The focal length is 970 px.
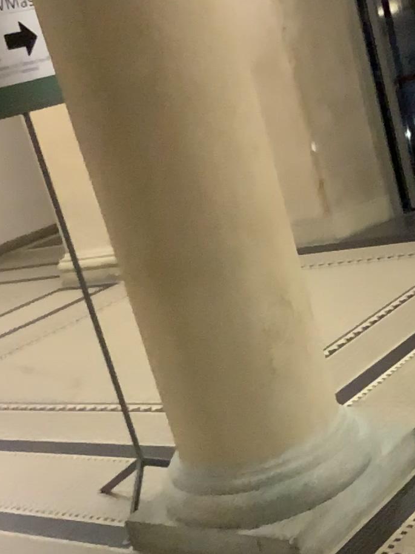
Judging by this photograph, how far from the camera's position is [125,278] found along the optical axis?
285 cm

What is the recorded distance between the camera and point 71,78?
8.94 feet

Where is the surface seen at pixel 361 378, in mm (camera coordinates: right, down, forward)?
(657, 431, 4089)

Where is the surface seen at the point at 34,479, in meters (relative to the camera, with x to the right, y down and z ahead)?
(-0.73, 0.85, 4.08)

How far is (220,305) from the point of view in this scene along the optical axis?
2762 millimetres

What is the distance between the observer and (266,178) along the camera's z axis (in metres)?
2.83

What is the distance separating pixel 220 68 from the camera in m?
2.71

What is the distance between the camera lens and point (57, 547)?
11.0ft

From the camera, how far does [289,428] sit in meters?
2.86

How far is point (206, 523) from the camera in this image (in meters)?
2.89

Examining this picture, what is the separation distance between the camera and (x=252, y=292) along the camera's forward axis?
9.15 ft
